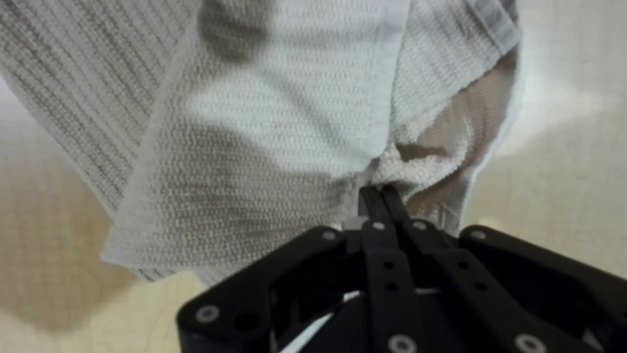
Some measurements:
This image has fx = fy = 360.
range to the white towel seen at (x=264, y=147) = 0.163 m
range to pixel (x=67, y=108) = 0.169 m
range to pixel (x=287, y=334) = 0.102 m
